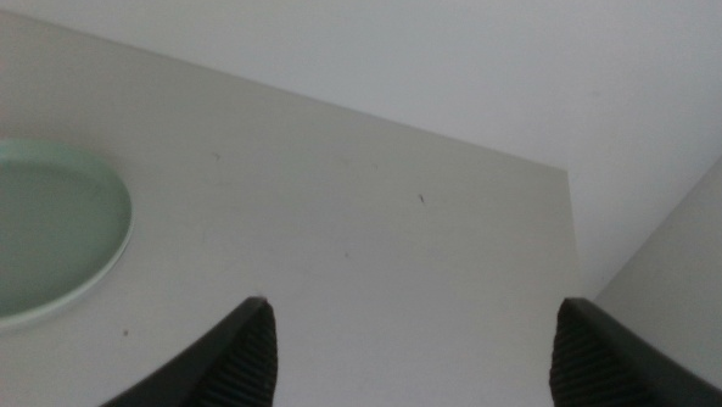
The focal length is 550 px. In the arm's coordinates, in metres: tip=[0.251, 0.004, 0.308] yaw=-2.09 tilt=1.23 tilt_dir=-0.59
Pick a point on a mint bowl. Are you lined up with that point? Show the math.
Mint bowl: at (50, 223)
Going straight down, the gripper lands: below the picture
Gap right in the picture: about -0.234 m
Gap up in the picture: about 0.251 m
Picture right, in the arm's axes = (cos(yaw), sin(yaw)) = (cos(-2.09), sin(-2.09)) = (-0.496, -0.868)
Picture up, in the arm's axes = (-sin(yaw), cos(yaw)) = (0.868, -0.496)
Move = gap right * picture right + gap up * picture up = -0.234 * (-0.496, -0.868) + 0.251 * (0.868, -0.496) = (0.334, 0.079) m
Target = tip + move = (0.251, 0.004) + (0.334, 0.079) = (0.585, 0.083) m
Length of the move = sqrt(0.334^2 + 0.079^2) = 0.343 m
Lined up (within 0.02 m)? 0.343 >= 0.02, so no
